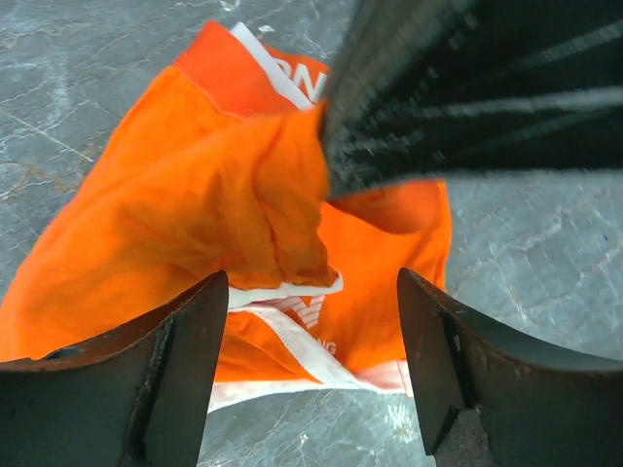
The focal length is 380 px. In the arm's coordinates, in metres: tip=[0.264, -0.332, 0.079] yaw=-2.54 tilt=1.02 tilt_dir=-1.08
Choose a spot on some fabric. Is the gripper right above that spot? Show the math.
Fabric: pixel (206, 184)
Where the gripper would land: (294, 283)
Offset right in the image ≈ -0.035 m
Offset up in the image ≈ 0.024 m
Image right, in the arm's axes = (cos(yaw), sin(yaw)) = (cos(-2.54), sin(-2.54)) = (-0.824, -0.566)
Image up, in the arm's axes = (-sin(yaw), cos(yaw)) = (0.566, -0.824)
Move = offset right × image right + offset up × image up = -0.035 × (-0.824, -0.566) + 0.024 × (0.566, -0.824) = (0.042, 0.000) m
New position = tip + move = (0.264, -0.332) + (0.042, 0.000) = (0.306, -0.332) m
Distance to move = √(0.042² + 0.000²) = 0.042 m
Lined up (within 0.02 m)? 0.042 ≥ 0.02, so no
